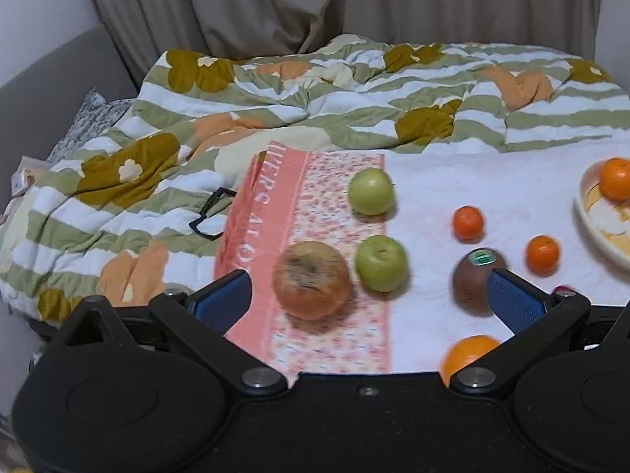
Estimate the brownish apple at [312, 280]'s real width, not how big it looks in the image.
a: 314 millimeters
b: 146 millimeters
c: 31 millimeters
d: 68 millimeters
d
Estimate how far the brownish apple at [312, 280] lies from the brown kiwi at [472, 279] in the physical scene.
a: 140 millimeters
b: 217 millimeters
a
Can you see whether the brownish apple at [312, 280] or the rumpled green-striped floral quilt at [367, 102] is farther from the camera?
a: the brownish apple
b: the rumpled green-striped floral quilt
b
